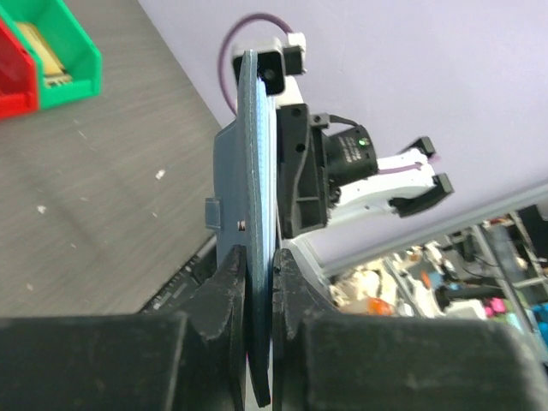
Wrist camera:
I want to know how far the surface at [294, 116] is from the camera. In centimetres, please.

29.5

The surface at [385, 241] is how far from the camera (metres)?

0.937

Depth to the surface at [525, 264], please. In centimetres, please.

461.6

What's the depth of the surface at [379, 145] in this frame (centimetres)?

83.9

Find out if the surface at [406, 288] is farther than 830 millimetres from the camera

Yes.

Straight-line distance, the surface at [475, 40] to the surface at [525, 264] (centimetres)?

488.4

